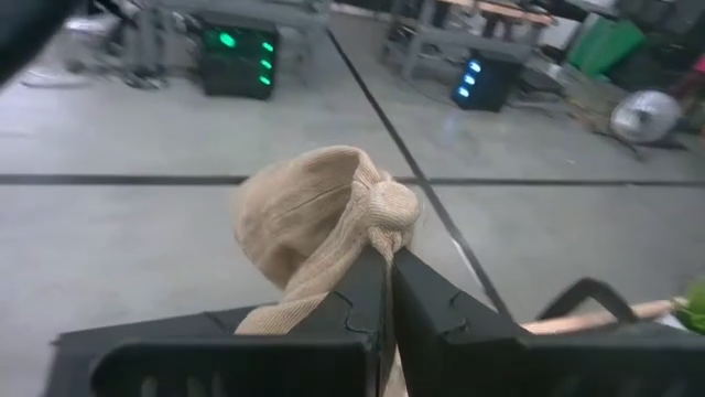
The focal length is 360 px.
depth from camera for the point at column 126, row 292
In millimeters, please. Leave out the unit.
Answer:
1319
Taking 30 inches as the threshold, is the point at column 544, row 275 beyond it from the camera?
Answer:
Yes.
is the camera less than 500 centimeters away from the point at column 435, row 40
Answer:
Yes.
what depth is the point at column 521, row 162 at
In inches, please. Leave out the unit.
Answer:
112
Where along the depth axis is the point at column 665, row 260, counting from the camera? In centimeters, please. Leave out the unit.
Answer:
231
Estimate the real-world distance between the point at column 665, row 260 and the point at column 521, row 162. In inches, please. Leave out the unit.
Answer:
44
